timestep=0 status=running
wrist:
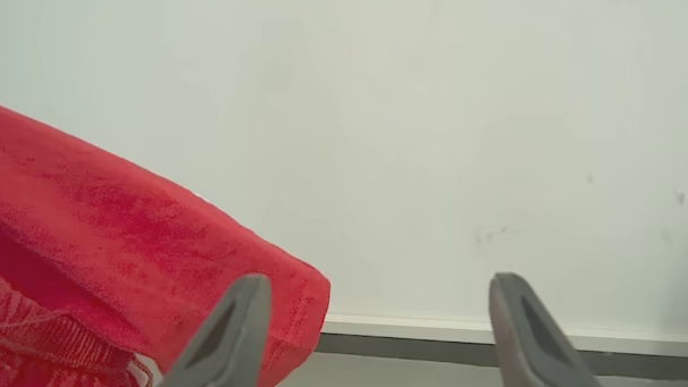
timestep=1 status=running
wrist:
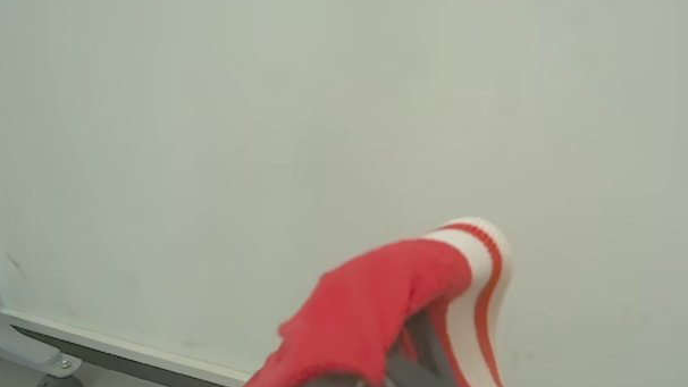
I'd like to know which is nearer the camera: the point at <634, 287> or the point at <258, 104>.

the point at <634, 287>

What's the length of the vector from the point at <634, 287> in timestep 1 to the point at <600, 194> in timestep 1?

3.8 in

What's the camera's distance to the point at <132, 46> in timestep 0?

26.9 in

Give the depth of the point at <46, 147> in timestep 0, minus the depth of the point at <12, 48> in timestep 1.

-23.5 in

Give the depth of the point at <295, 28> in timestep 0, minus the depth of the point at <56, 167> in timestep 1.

-8.5 in

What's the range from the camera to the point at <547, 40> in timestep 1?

18.2 in

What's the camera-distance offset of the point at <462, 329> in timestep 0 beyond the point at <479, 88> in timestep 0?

4.7 in

